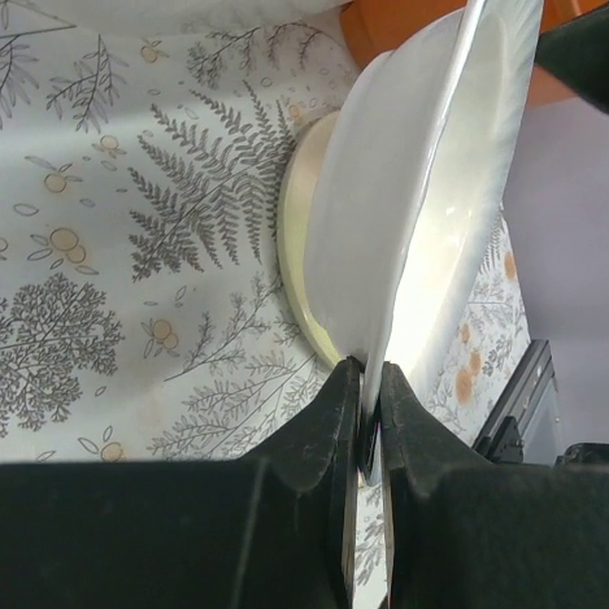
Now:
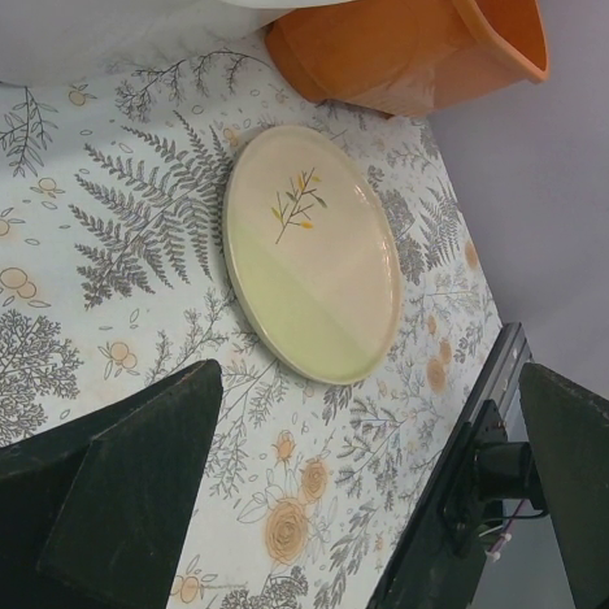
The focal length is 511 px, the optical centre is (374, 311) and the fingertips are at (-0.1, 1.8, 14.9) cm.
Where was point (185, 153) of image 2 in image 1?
[249, 127]
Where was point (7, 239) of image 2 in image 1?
[62, 197]
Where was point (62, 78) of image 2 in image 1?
[138, 31]
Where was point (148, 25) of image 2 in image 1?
out of view
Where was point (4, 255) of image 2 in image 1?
[57, 213]
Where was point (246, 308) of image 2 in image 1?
[292, 297]
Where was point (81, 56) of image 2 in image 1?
[161, 10]
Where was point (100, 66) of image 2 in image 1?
[176, 24]
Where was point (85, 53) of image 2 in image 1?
[165, 7]
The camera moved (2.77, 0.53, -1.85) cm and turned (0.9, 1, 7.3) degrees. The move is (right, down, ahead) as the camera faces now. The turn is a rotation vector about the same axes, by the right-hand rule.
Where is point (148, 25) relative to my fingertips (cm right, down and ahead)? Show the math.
In image 1: out of view, so can't triangulate
Depth by eye ≈ 20.1 cm
Right of the camera ≈ -9.0 cm
Down from the camera ≈ -11.4 cm
Offset = (right, down, depth) - fingertips = (-9.0, -11.4, 20.1) - (-0.1, 1.8, 14.9) = (-8.9, -13.2, 5.2) cm
If I closed now, would that point be between the fingertips? no
